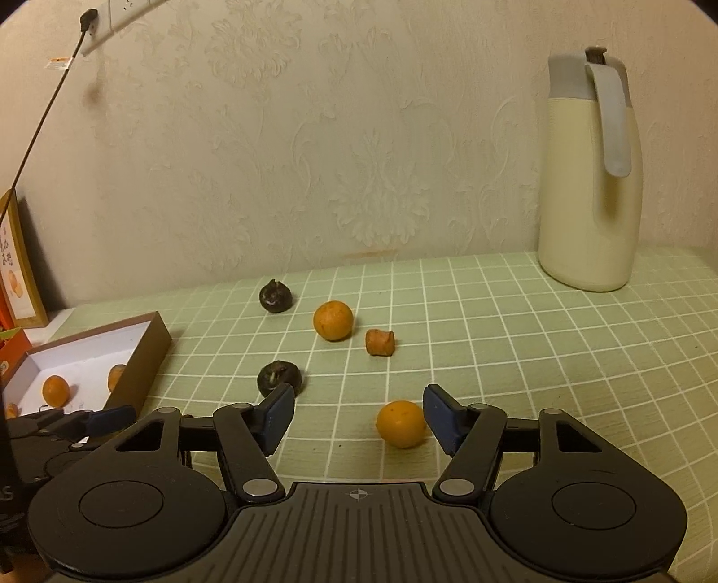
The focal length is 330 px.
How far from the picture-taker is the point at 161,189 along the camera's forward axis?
447 mm

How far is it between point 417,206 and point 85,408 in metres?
0.502

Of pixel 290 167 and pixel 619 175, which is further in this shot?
pixel 290 167

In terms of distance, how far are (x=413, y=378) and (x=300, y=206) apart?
298mm

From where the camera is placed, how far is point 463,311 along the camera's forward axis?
339 millimetres

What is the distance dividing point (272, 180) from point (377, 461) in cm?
38.5

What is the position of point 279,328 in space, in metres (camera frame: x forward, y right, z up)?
(0.370, -0.089, -0.021)

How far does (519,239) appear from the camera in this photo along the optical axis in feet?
1.450

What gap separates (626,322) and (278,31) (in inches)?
21.22

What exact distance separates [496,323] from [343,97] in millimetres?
327

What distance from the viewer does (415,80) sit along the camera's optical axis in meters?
0.344

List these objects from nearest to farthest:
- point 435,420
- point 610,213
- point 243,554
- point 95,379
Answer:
point 243,554 < point 435,420 < point 610,213 < point 95,379

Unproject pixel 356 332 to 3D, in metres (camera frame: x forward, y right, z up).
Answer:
(0.340, -0.002, -0.023)

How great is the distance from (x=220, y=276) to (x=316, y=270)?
17.9 cm

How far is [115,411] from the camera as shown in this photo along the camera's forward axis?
0.634 ft

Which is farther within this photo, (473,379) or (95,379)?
(95,379)

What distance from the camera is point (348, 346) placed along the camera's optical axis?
32.3 centimetres

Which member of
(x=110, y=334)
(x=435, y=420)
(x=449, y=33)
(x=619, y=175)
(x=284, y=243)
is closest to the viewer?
(x=435, y=420)

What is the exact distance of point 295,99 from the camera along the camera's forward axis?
370mm

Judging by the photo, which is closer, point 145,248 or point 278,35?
point 278,35

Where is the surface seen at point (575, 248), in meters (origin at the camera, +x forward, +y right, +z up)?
(0.312, 0.240, 0.068)

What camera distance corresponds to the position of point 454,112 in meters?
0.361

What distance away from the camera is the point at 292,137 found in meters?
0.399
